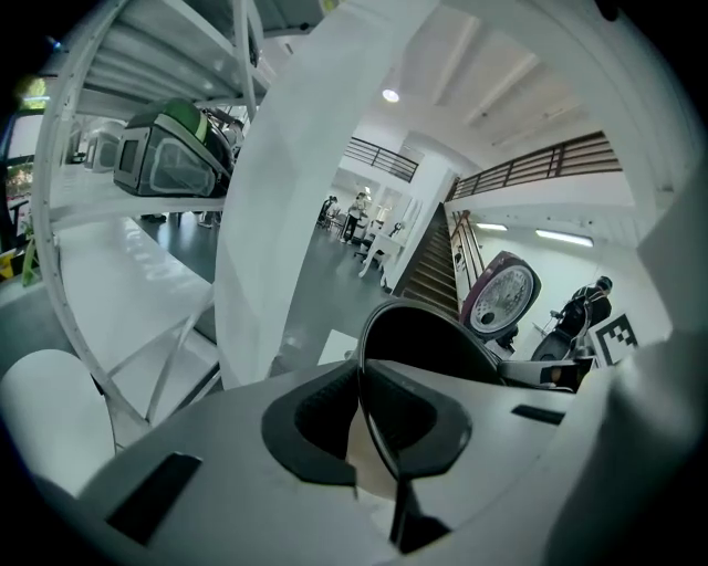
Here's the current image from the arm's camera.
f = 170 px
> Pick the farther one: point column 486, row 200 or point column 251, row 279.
Point column 486, row 200
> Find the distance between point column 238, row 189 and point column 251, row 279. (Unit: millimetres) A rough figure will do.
~257 millimeters
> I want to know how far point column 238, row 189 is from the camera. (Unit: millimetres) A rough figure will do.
~362 millimeters
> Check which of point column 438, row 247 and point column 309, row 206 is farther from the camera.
Point column 438, row 247
